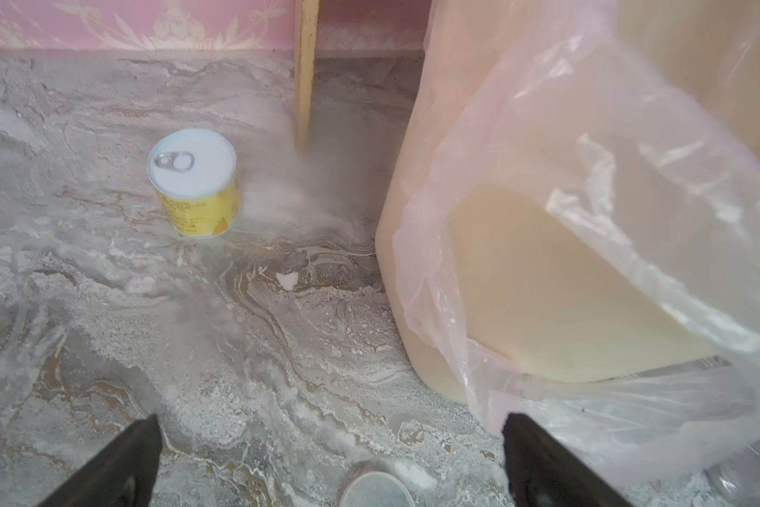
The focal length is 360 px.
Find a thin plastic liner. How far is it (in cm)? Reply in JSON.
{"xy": [727, 243], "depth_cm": 7.6}
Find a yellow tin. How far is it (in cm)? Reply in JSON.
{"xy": [193, 161], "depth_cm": 31.6}
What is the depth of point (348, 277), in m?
0.346
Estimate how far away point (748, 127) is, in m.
0.203
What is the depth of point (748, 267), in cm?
7.6
